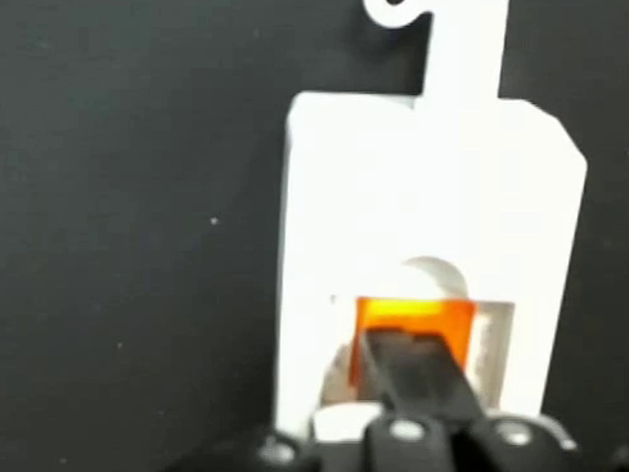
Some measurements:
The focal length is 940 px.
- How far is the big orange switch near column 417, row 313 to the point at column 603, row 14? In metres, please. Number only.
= 0.070
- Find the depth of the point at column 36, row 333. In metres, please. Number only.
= 0.215
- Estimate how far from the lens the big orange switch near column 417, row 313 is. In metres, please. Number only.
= 0.170
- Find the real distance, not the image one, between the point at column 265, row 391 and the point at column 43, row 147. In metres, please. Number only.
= 0.076
